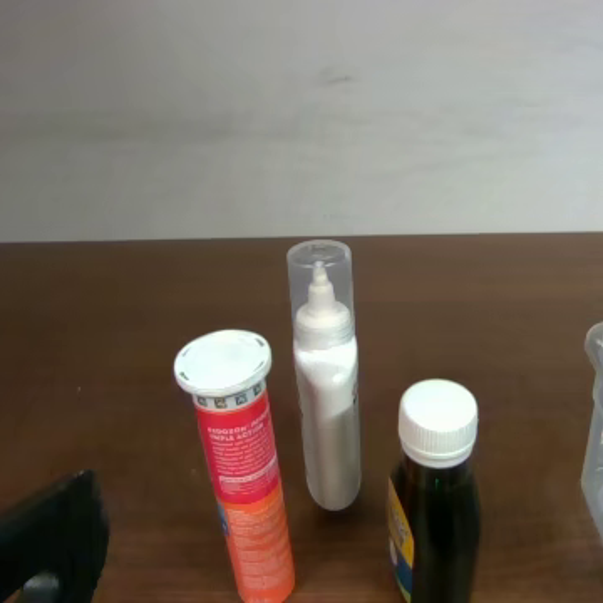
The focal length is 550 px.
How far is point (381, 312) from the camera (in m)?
0.482
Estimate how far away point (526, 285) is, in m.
0.518
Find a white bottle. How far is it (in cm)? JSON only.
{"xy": [325, 340], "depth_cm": 25.4}
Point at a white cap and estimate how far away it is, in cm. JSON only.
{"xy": [436, 412], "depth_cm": 20.0}
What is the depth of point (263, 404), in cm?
19.0
